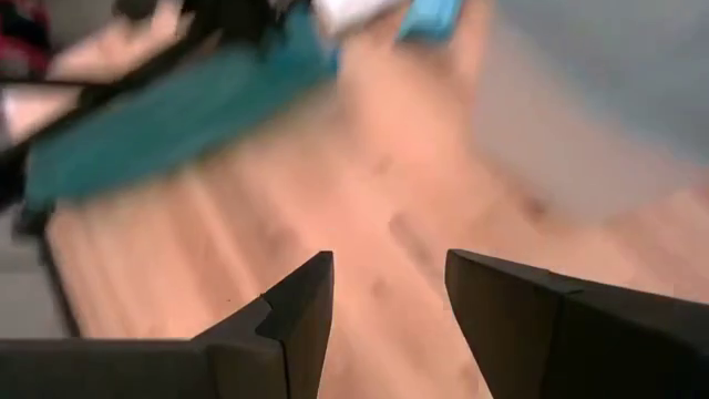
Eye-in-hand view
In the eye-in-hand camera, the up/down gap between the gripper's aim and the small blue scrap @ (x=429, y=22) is one hundred eight millimetres up.
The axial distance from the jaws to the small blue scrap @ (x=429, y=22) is four hundred six millimetres.
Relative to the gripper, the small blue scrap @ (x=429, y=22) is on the right.
